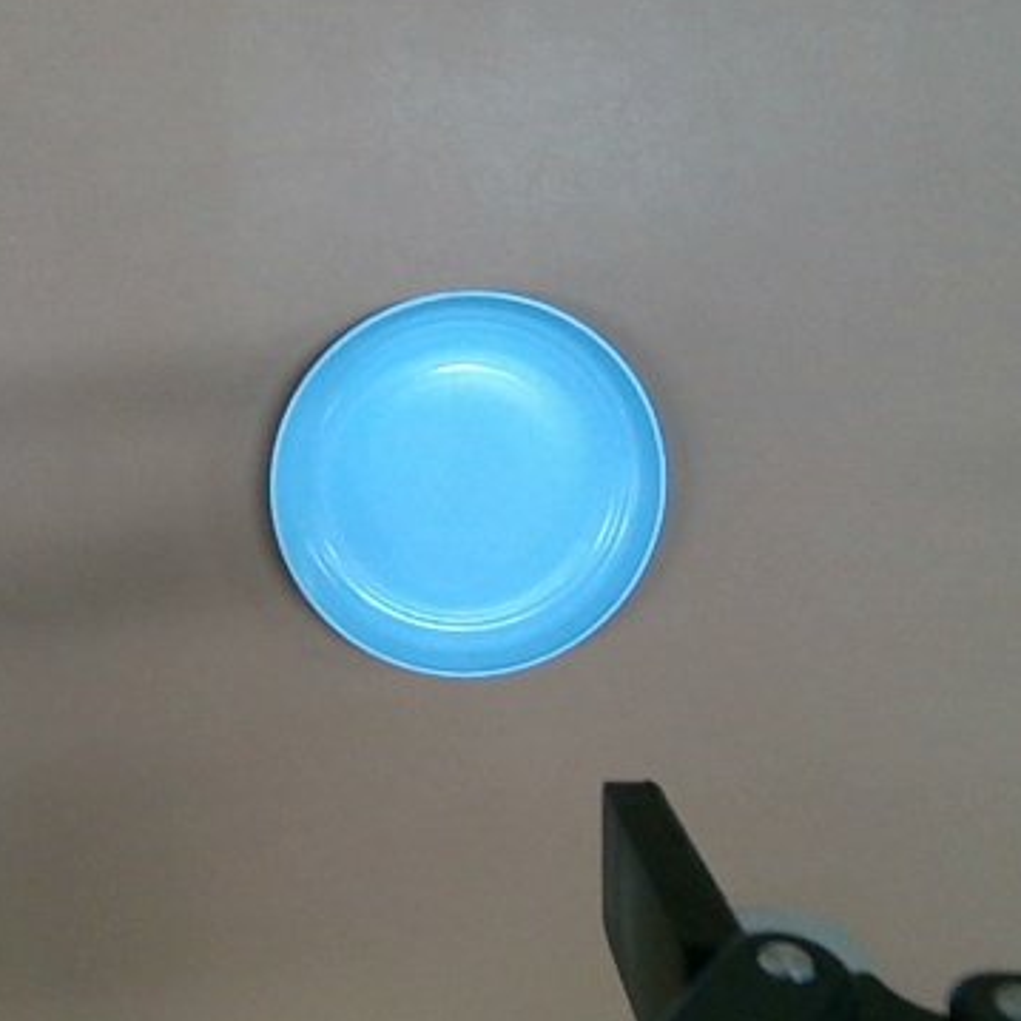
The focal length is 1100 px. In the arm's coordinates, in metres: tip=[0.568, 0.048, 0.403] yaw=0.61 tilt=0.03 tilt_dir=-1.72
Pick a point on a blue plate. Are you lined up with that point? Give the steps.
Blue plate: at (467, 484)
Where the gripper would land: (340, 409)
Error right in the picture ≈ 0.065 m
Error up in the picture ≈ -0.040 m
Picture right, in the arm's axes = (cos(yaw), sin(yaw)) = (cos(0.61), sin(0.61)) = (0.820, 0.573)
Picture up, in the arm's axes = (-sin(yaw), cos(yaw)) = (-0.573, 0.820)
Move = error right × picture right + error up × picture up = 0.065 × (0.820, 0.573) + (-0.040) × (-0.573, 0.820) = (0.076, 0.004) m
Target = tip + move = (0.568, 0.048) + (0.076, 0.004) = (0.644, 0.052) m
Distance to move = √(0.076² + 0.004²) = 0.076 m
Lined up (within 0.02 m)? 0.076 ≥ 0.02, so no
